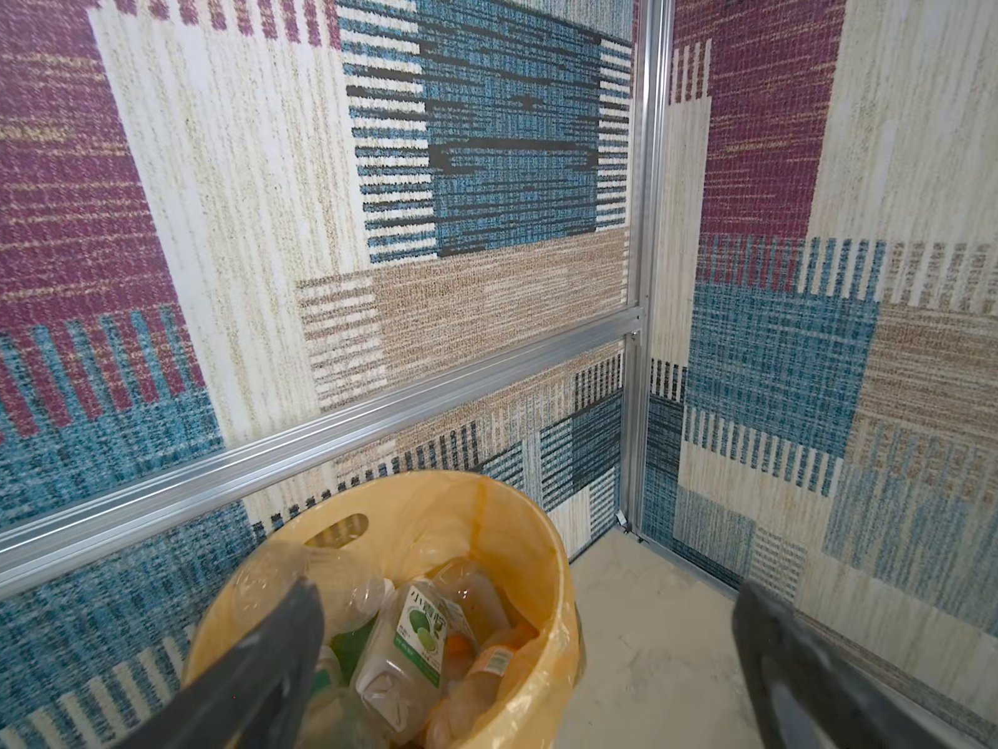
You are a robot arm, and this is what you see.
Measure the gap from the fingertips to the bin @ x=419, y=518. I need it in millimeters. 390 mm
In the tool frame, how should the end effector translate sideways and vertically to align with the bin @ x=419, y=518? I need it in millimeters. left by 112 mm / down by 256 mm
